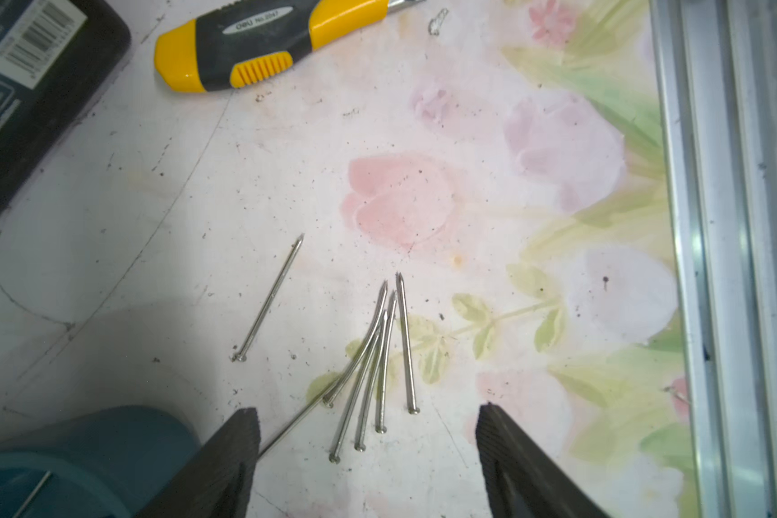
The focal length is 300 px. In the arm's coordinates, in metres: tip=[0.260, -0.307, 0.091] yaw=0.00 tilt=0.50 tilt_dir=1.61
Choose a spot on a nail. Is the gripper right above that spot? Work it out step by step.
Nail: pixel (399, 283)
Where the gripper would land: (371, 350)
Error right in the picture ≈ 0.017 m
Error up in the picture ≈ 0.036 m
Picture right, in the arm's axes = (cos(yaw), sin(yaw)) = (cos(0.00), sin(0.00)) = (1.000, 0.000)
Picture up, in the arm's axes = (-sin(yaw), cos(yaw)) = (0.000, 1.000)
Move = error right × picture right + error up × picture up = 0.017 × (1.000, 0.000) + 0.036 × (0.000, 1.000) = (0.017, 0.036) m
New position = tip + move = (0.260, -0.307) + (0.017, 0.036) = (0.277, -0.271) m
Distance to move = √(0.017² + 0.036²) = 0.040 m
Lined up (within 0.02 m)? 0.040 ≥ 0.02, so no
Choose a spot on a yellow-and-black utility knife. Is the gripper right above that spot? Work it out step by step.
Yellow-and-black utility knife: pixel (236, 46)
Where the gripper would land: (371, 350)
Error right in the picture ≈ -0.069 m
Error up in the picture ≈ 0.152 m
Picture right, in the arm's axes = (cos(yaw), sin(yaw)) = (cos(0.00), sin(0.00)) = (1.000, 0.000)
Picture up, in the arm's axes = (-sin(yaw), cos(yaw)) = (0.000, 1.000)
Move = error right × picture right + error up × picture up = -0.069 × (1.000, 0.000) + 0.152 × (0.000, 1.000) = (-0.069, 0.152) m
New position = tip + move = (0.260, -0.307) + (-0.069, 0.152) = (0.191, -0.155) m
Distance to move = √((-0.069)² + 0.152²) = 0.167 m
Lined up (within 0.02 m)? 0.167 ≥ 0.02, so no
